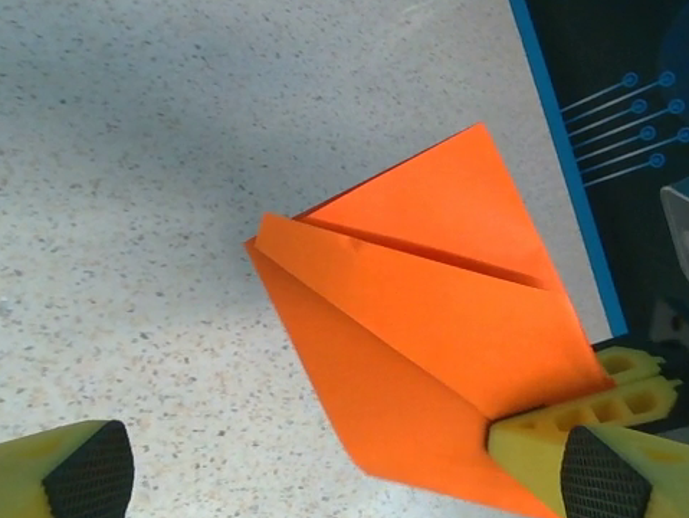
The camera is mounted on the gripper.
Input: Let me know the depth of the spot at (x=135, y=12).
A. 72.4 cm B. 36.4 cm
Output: B
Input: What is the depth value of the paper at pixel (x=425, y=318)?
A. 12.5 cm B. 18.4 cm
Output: B
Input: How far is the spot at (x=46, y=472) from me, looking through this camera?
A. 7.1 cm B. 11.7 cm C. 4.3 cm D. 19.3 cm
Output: A
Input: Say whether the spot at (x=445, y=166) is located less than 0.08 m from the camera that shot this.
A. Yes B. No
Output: B
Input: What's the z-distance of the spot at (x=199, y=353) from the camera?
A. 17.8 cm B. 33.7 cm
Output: B
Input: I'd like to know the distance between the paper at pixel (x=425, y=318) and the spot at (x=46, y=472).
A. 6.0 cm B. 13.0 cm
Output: B
